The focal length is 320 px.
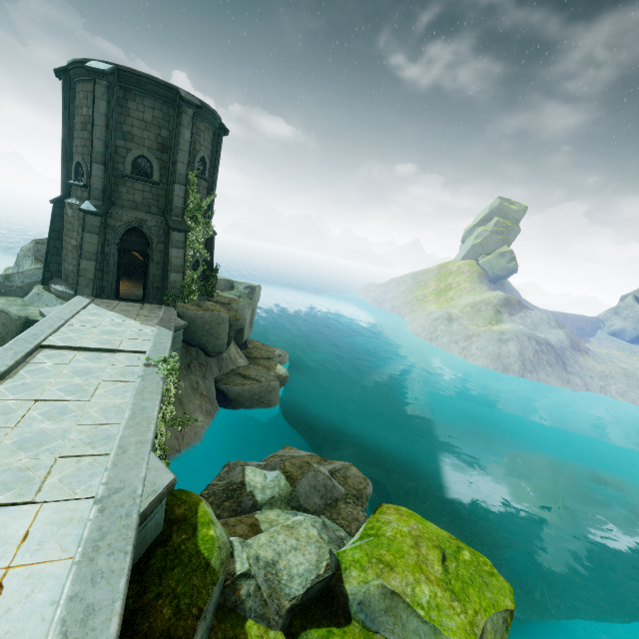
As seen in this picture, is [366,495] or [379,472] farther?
[379,472]

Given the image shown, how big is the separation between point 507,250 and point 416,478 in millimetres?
50610

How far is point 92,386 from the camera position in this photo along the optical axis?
26.8 ft

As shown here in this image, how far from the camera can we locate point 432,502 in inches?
899

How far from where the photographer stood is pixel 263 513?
29.8 ft

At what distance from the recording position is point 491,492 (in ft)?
86.1

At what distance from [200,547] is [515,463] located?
30.7 meters

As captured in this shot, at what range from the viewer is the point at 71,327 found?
1116 cm

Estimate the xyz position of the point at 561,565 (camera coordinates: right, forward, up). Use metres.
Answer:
(15.52, 20.48, -15.78)

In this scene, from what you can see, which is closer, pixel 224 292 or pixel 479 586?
pixel 479 586

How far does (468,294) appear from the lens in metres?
53.3

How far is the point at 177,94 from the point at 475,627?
20358 mm

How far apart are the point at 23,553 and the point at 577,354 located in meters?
51.8

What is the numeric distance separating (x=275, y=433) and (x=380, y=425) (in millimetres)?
16239

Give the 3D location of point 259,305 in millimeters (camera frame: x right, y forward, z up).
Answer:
(-12277, 64938, 2942)

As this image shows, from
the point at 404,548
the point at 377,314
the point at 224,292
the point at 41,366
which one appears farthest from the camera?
the point at 377,314

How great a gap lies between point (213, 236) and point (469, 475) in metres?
27.6

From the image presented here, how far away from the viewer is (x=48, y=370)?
8.49 meters

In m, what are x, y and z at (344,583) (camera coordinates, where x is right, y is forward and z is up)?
(0.57, 7.16, -5.92)

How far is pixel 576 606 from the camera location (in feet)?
51.4

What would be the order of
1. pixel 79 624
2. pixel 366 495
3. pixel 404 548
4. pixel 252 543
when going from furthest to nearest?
1. pixel 366 495
2. pixel 404 548
3. pixel 252 543
4. pixel 79 624

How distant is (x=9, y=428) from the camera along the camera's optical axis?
6273 millimetres

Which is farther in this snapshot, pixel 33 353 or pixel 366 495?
pixel 366 495
